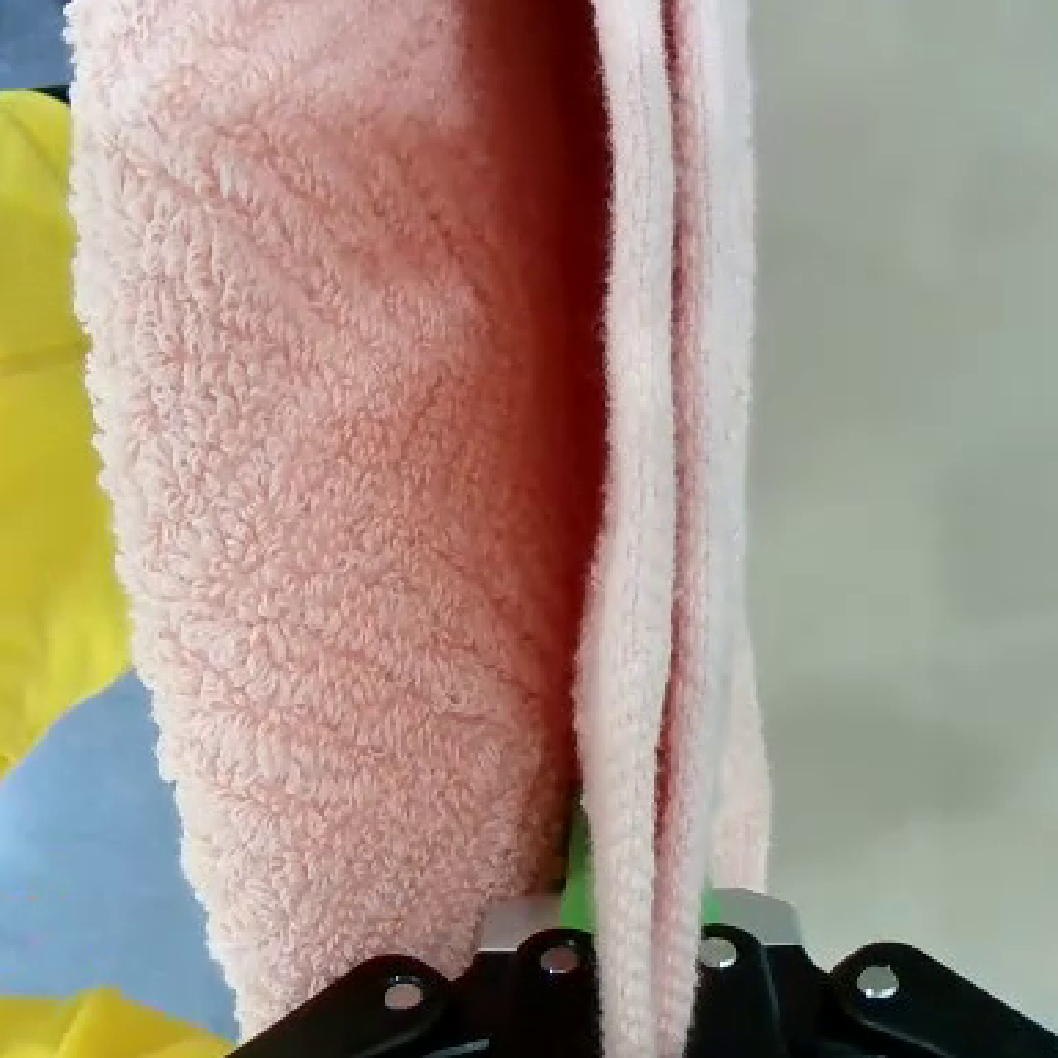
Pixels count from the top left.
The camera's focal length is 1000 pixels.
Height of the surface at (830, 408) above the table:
0.00 metres
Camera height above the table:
0.50 metres
